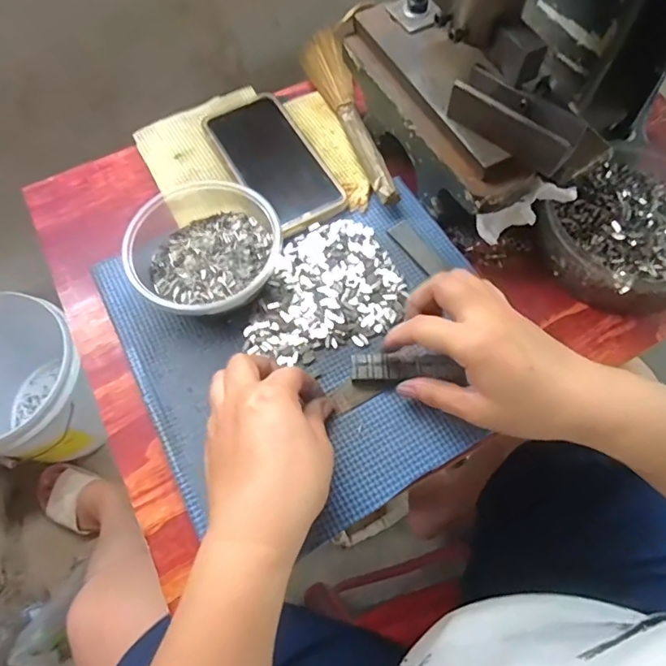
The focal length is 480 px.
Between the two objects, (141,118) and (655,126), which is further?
(141,118)

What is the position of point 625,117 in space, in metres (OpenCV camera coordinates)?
(0.261, -0.193, 0.432)

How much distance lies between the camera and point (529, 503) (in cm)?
54.6

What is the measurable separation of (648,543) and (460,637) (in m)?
0.230

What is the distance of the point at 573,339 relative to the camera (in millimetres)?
381

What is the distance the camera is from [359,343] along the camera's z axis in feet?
1.207

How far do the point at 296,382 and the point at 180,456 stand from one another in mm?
106

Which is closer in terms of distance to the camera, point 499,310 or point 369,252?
point 499,310

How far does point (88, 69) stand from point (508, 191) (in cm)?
52.0

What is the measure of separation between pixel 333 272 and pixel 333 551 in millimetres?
815

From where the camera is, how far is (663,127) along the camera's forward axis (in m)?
0.470

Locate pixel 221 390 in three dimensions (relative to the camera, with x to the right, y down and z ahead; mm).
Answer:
(-72, 37, 313)

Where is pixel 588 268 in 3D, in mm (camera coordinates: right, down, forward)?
(194, -49, 367)

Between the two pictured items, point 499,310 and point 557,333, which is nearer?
point 499,310

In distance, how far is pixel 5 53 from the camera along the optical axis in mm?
537

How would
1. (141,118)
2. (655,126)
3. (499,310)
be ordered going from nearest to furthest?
(499,310) < (655,126) < (141,118)

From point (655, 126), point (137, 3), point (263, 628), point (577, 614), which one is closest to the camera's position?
point (263, 628)

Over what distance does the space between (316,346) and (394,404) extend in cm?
7.3

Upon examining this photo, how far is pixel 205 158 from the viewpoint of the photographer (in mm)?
453

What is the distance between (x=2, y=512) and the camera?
97.8 cm

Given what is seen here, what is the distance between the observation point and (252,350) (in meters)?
0.364

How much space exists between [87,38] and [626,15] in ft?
1.795

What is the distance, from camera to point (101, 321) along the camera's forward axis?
1.298 feet
